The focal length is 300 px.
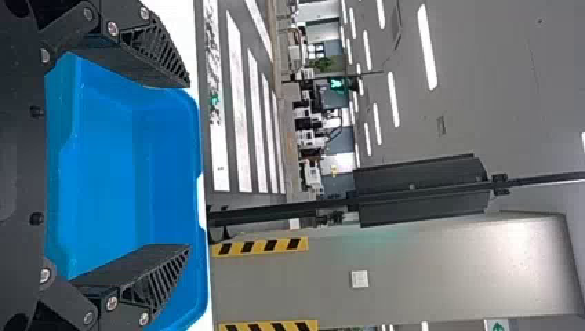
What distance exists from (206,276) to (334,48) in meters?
8.047

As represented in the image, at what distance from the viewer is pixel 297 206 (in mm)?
1667

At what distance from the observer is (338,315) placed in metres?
2.275

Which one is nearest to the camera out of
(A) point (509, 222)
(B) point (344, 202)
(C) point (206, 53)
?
(B) point (344, 202)

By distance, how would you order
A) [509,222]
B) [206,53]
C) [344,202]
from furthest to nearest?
[206,53] → [509,222] → [344,202]

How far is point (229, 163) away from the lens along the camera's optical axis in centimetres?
313.6

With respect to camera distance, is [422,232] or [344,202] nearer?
[344,202]

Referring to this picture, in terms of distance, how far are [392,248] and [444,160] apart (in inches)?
34.76

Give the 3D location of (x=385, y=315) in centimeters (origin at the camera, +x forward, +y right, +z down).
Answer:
(223.6, 66.4, 113.5)

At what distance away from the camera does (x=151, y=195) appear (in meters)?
0.439

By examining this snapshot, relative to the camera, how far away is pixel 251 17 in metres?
5.040

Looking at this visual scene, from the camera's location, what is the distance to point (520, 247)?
7.074 ft

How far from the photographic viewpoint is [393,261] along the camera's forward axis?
7.441 feet

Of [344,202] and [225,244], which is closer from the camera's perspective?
[344,202]

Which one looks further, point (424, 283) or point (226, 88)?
point (226, 88)

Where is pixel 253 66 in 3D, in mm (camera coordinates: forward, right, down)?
(4706, -691, -1531)

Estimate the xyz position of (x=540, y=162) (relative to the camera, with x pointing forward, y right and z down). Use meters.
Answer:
(2.420, 1.980, -0.017)

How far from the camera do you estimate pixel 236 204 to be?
10.675ft

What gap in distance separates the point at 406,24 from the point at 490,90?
106.58 inches

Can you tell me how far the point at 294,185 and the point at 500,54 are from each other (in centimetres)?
516.3

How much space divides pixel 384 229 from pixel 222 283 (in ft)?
4.469

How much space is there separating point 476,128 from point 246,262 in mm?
2849

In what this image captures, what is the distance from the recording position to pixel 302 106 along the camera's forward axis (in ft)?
26.037
